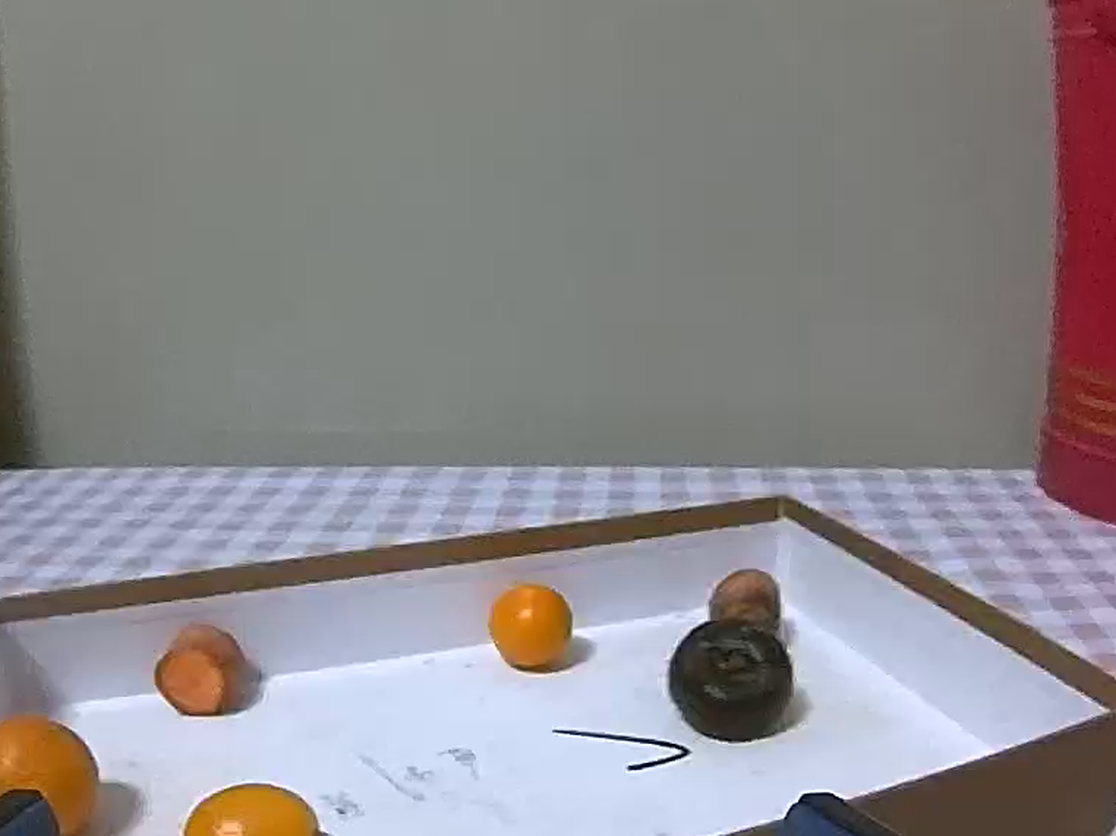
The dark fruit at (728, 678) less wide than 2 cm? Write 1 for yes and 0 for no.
0

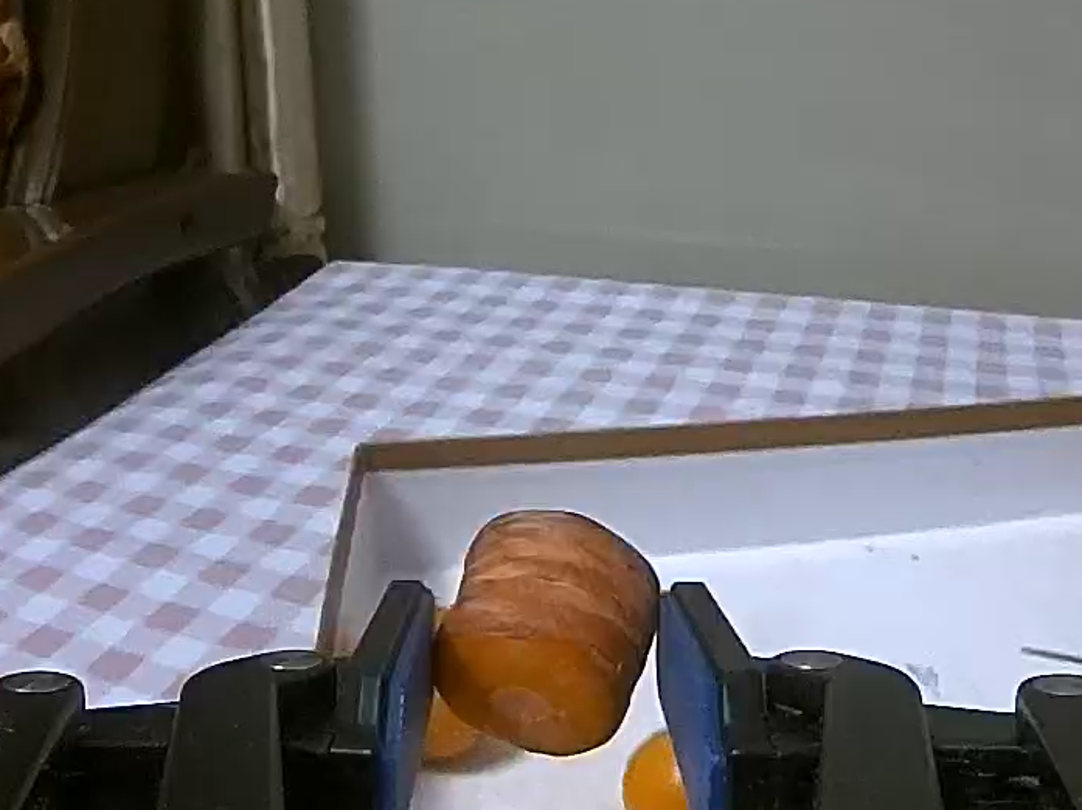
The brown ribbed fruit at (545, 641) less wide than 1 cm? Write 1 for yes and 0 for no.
0

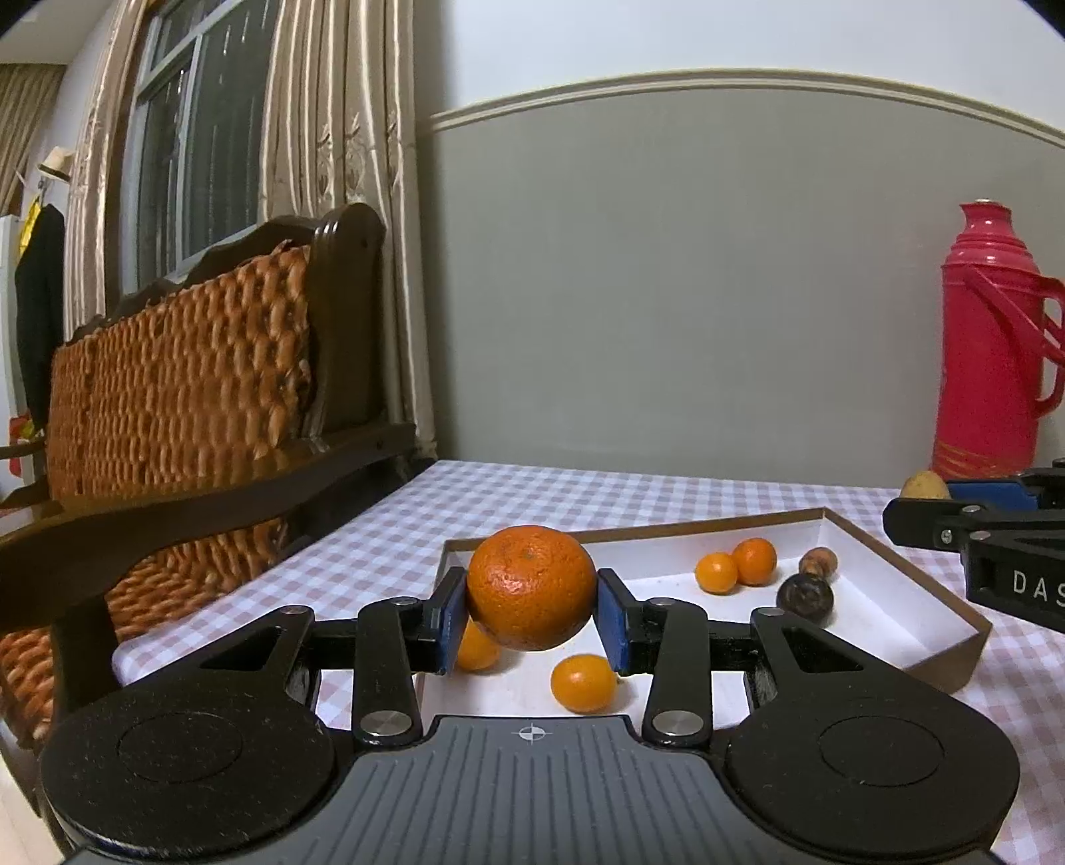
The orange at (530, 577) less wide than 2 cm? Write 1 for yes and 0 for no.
0

